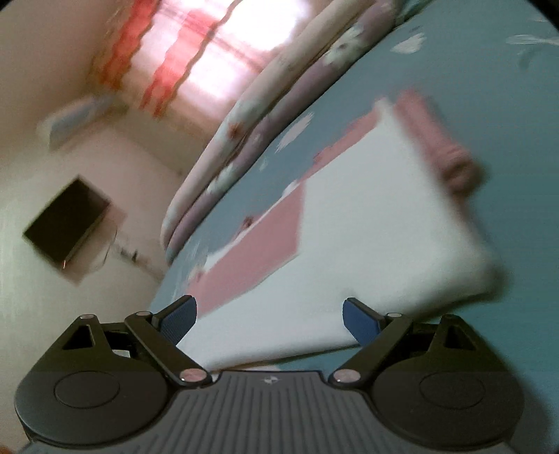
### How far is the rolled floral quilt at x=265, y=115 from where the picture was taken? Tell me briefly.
Looks like 85.3cm.

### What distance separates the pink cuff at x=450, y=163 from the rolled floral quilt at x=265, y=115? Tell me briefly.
Roughly 83.6cm in a straight line.

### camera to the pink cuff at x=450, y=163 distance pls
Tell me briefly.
13.0cm from the camera.

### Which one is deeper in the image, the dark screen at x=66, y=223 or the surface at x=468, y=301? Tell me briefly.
Probably the dark screen at x=66, y=223.

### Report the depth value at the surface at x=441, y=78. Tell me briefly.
It's about 20.9cm away.

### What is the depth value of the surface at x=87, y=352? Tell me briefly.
Its depth is about 5.5cm.

